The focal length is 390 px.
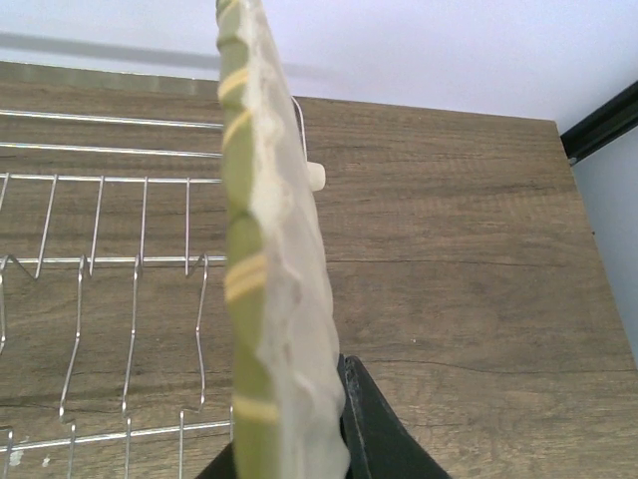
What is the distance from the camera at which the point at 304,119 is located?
0.367m

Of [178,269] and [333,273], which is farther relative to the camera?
[333,273]

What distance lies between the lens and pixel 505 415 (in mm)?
311

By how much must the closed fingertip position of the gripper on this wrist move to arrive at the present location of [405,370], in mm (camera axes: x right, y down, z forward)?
(68, 69, 210)

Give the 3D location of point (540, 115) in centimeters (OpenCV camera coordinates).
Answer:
(25.1, -13.9, 43.3)

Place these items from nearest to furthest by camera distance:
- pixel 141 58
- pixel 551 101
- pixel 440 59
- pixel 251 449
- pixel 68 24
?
1. pixel 251 449
2. pixel 68 24
3. pixel 141 58
4. pixel 440 59
5. pixel 551 101

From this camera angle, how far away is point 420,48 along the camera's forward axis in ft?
1.092

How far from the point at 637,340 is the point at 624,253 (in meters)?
0.094

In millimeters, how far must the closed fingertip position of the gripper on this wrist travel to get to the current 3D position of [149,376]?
213

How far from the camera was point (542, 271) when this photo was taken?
1.202 feet

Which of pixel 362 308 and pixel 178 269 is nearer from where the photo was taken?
pixel 178 269

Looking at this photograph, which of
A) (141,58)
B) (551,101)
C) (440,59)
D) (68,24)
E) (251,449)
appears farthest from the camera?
(551,101)

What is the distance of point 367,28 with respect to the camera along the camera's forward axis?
31.0cm

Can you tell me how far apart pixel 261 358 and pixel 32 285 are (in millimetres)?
278

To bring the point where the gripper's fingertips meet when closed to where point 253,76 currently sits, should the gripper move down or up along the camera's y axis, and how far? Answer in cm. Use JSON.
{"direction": "up", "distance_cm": 6.7}

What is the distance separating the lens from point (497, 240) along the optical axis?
367 millimetres

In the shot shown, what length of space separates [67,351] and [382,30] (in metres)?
0.334

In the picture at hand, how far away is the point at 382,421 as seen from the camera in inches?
2.41

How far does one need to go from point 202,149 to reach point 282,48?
0.108 m

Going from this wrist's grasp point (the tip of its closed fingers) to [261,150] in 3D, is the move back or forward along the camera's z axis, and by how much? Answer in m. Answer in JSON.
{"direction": "back", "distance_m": 0.023}

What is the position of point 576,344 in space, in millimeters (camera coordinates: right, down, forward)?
(235, 95, 348)

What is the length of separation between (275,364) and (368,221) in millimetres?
288

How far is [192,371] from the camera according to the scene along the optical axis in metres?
0.271

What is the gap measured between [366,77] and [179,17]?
0.166 metres

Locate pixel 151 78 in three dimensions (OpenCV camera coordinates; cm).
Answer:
(-14.8, -14.4, 34.5)

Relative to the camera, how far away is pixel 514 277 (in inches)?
14.07

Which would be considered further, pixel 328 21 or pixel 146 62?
pixel 146 62
